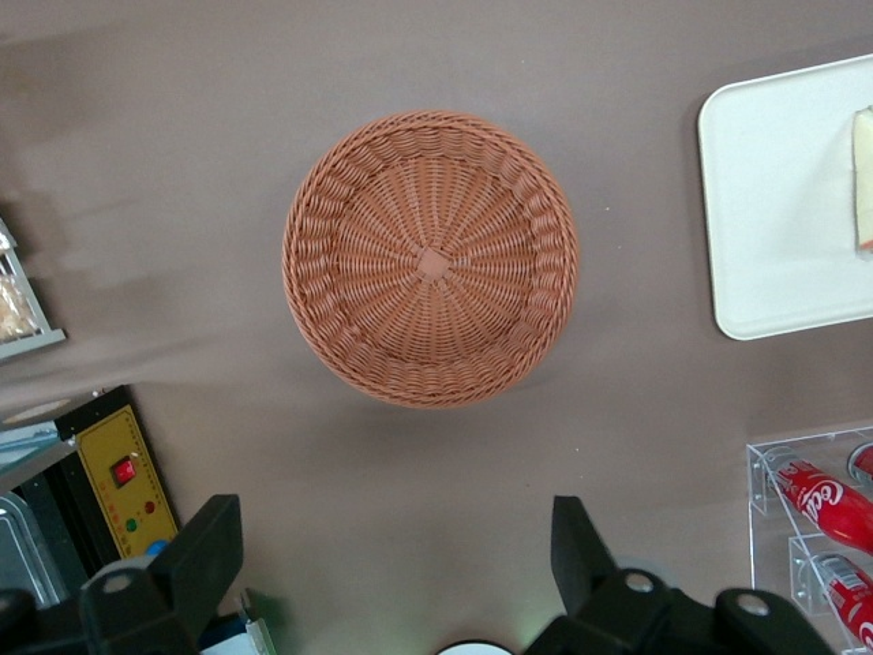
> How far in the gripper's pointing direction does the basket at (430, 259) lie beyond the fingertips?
roughly 41.5 cm
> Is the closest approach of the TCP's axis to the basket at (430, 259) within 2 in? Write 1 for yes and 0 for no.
0
